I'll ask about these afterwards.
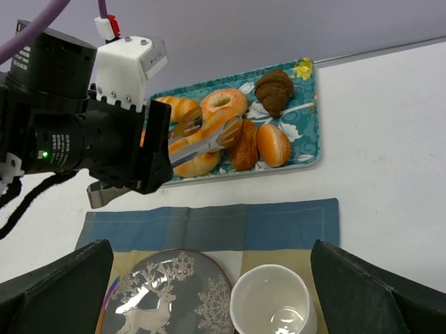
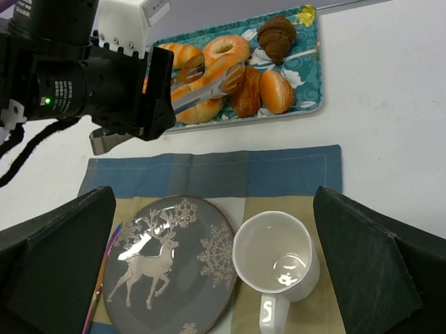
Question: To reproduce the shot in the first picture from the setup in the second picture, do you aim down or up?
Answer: up

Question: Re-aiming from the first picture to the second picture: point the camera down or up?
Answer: down

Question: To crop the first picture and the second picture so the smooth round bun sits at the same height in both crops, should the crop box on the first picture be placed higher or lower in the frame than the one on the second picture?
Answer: lower

